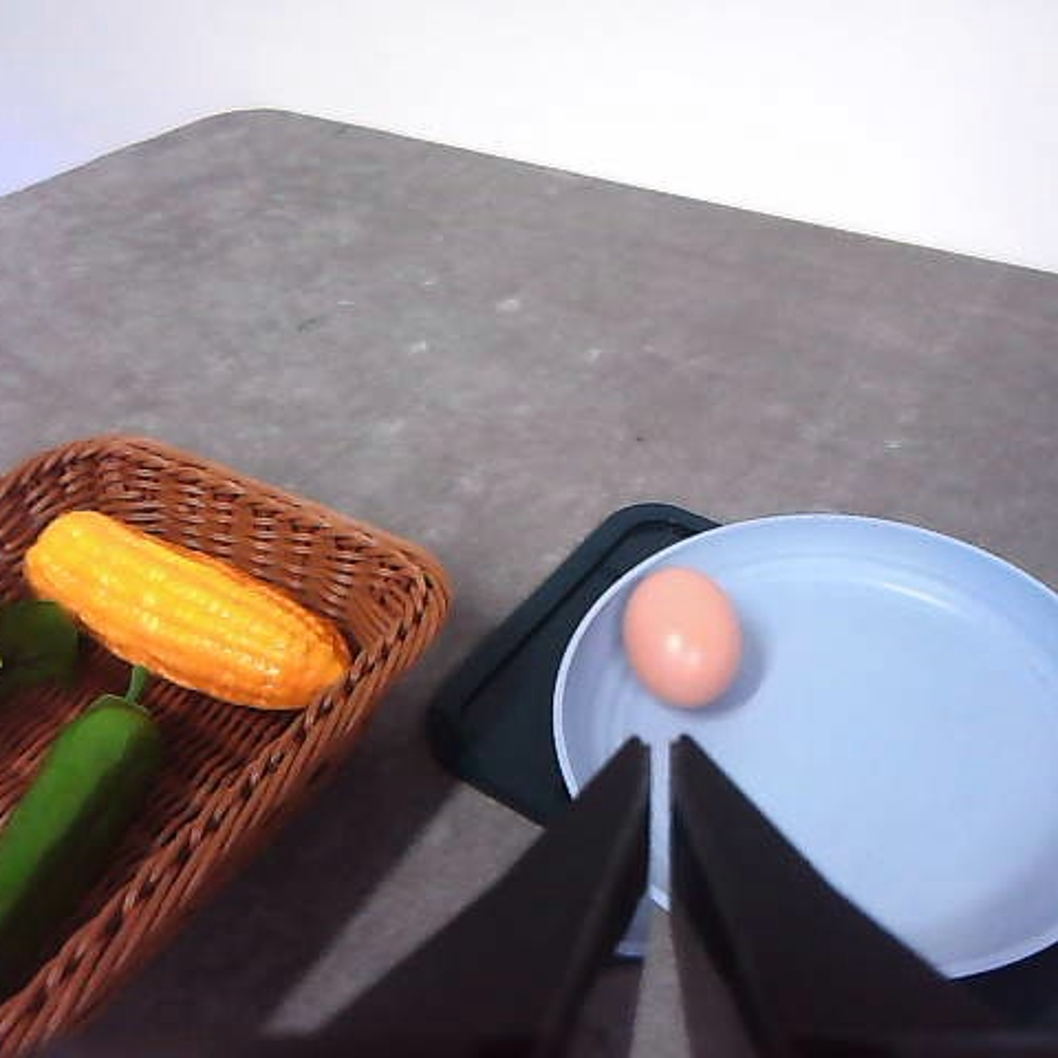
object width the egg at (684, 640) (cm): 5
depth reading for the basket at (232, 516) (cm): 39
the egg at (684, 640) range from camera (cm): 35
